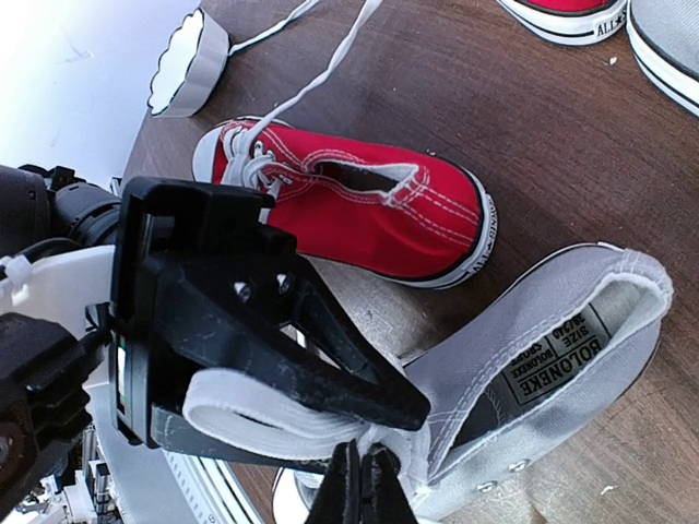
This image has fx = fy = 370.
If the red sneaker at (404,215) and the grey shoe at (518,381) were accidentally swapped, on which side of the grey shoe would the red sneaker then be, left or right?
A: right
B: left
A

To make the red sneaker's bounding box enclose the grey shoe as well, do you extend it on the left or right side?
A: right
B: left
A

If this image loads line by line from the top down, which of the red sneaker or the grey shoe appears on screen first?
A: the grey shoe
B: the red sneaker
B

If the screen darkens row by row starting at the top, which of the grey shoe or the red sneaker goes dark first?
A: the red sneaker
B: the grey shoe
A

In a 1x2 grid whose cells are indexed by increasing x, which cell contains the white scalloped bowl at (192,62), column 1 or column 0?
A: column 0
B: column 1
A

